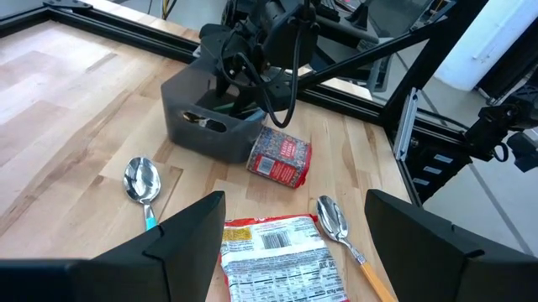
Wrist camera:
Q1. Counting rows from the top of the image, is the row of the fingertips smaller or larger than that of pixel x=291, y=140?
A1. Larger

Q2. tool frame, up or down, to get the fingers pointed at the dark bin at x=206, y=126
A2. Down

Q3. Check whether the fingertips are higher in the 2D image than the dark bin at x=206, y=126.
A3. No

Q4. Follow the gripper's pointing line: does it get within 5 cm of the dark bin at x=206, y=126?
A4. No

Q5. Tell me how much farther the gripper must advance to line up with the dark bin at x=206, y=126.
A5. 25.2 cm

